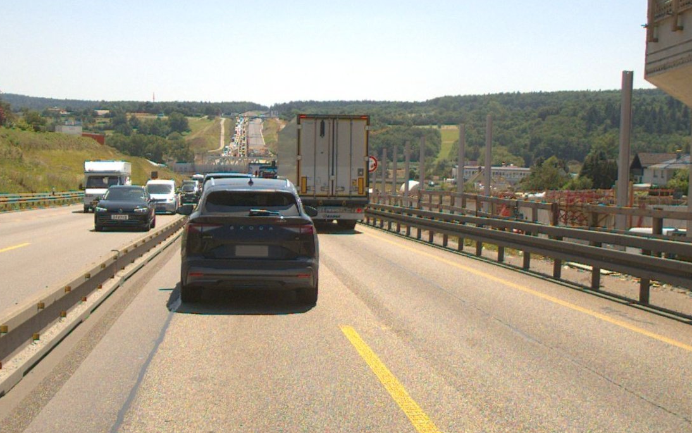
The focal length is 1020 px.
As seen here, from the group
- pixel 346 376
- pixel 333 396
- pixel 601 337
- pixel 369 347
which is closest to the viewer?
pixel 333 396

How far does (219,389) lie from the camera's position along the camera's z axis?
767 centimetres

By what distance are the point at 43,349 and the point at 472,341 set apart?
4.38 m

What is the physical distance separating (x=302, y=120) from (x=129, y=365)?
90.2ft

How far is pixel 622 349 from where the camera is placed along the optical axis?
10392 mm

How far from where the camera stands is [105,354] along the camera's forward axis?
30.1ft

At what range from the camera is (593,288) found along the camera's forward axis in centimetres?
1665

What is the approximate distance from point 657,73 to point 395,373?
15.2 meters

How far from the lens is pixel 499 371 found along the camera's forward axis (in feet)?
29.4

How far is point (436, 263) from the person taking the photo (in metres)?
21.7

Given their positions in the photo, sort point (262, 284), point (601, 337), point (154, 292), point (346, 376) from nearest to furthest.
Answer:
1. point (346, 376)
2. point (601, 337)
3. point (262, 284)
4. point (154, 292)

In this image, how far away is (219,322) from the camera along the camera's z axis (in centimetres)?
1151

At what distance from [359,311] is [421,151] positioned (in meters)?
45.1

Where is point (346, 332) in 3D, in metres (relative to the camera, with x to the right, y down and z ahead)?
(-0.01, 1.19, 11.07)

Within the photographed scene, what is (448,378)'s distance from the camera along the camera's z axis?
8490 millimetres

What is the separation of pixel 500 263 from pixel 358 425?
15.5m

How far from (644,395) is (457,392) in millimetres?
1441

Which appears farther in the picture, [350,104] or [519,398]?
[350,104]

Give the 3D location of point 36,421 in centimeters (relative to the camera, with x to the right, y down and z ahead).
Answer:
(-202, 127, 657)

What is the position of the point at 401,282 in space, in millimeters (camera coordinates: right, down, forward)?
(909, 1032, 17160)

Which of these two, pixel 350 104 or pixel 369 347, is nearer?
pixel 369 347

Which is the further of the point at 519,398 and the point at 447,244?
the point at 447,244

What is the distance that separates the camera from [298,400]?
7426mm
